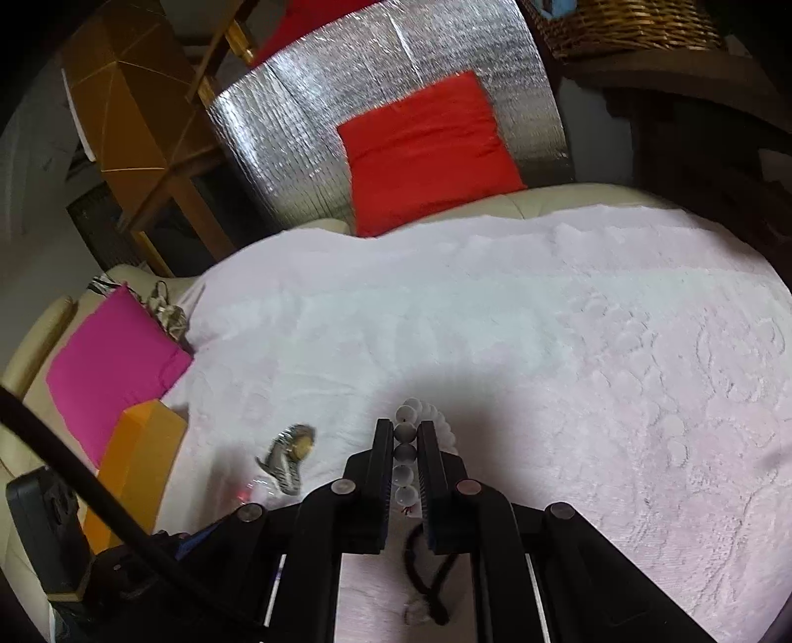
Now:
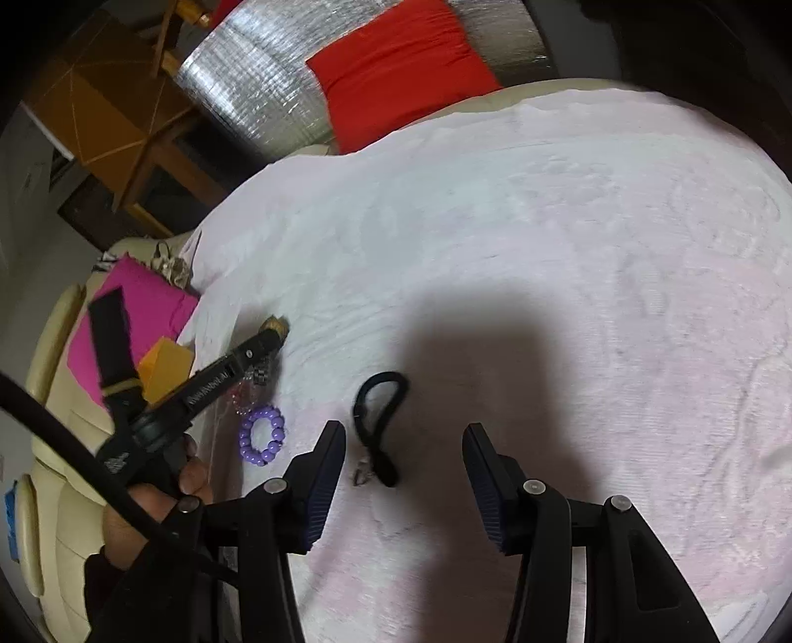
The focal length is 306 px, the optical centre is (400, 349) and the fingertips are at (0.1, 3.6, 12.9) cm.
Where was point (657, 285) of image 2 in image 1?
[682, 438]
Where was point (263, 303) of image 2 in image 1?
[275, 396]
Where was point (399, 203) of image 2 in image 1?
[435, 320]
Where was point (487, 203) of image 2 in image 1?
[534, 343]
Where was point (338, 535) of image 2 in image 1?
out of view
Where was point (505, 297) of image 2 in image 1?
[552, 453]
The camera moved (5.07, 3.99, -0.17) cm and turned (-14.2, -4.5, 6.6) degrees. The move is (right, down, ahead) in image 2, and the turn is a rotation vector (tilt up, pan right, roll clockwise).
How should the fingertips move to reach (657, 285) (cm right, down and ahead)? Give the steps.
In image 1: (682, 438)
Lens distortion: too large to triangulate
Depth ≈ 11.8 cm
Right of the camera ≈ 13.7 cm
Down from the camera ≈ -3.4 cm
From the fingertips = (right, down, depth) - fingertips = (13.7, -3.4, 11.8) - (0.1, 3.6, 12.9) = (13.6, -7.0, -1.1) cm
Between the fingers? no
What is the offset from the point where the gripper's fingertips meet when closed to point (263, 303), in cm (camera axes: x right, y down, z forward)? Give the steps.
In image 1: (275, 396)
Lens distortion: too large to triangulate
Depth ≈ 32.6 cm
Right of the camera ≈ -15.9 cm
Down from the camera ≈ -5.2 cm
From the fingertips = (right, down, depth) - fingertips = (-15.9, -5.2, 32.6) - (0.1, 3.6, 12.9) = (-16.0, -8.8, 19.7) cm
Between the fingers? no
